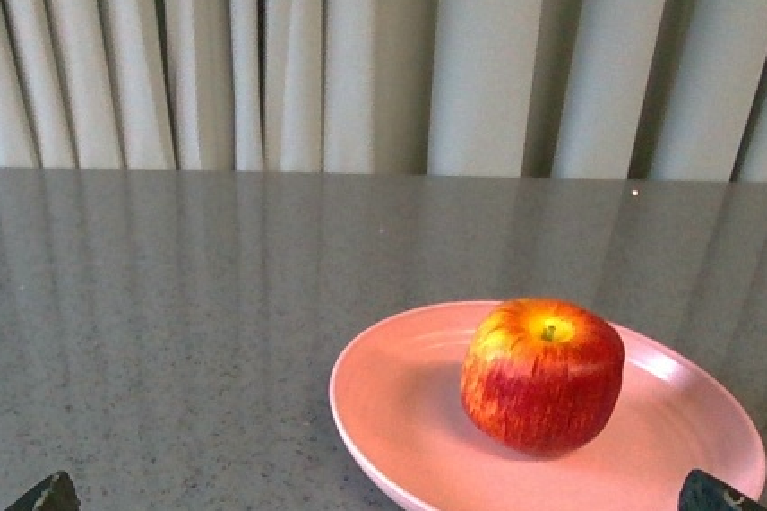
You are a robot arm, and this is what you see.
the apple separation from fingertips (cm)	22.0
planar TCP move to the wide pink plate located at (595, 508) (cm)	right: 11.9 / down: 15.2
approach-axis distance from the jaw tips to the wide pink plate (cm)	15.2
